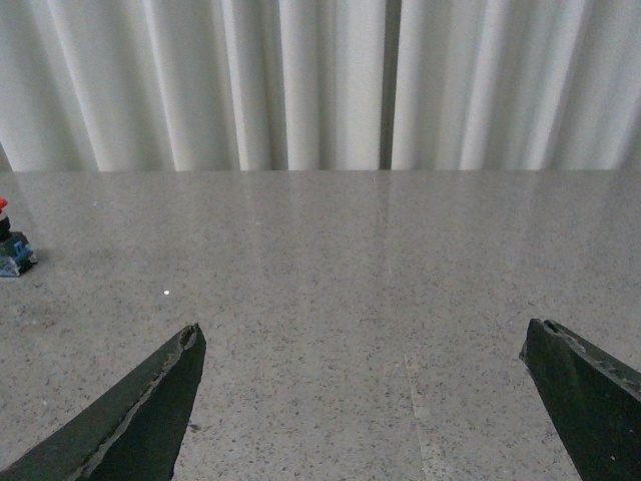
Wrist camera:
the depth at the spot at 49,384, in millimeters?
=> Approx. 288 mm
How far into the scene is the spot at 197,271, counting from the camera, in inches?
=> Approx. 16.4 in
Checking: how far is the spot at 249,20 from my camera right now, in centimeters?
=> Approx. 59.0 cm
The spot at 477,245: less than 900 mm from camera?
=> Yes
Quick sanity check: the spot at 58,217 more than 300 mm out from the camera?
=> Yes
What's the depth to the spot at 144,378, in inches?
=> Approx. 3.0 in
